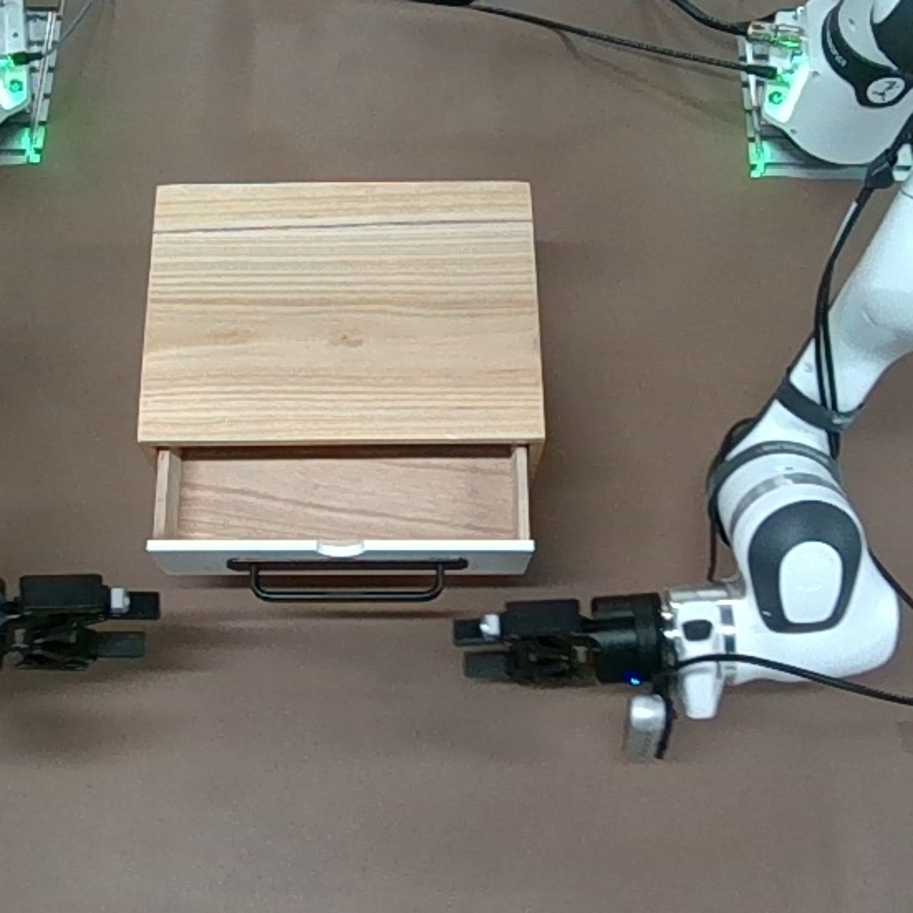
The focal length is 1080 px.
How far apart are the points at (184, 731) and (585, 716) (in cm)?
39.2
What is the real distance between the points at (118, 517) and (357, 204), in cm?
40.4
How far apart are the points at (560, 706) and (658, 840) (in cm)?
15.3
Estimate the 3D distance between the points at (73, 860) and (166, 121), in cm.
84.0
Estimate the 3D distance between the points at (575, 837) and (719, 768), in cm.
15.6
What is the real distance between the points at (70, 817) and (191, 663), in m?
0.183
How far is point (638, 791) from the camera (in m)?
1.031
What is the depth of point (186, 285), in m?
0.965
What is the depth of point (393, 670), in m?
1.072
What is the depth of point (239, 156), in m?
1.266
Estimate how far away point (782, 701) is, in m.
1.057
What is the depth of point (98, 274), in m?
1.219
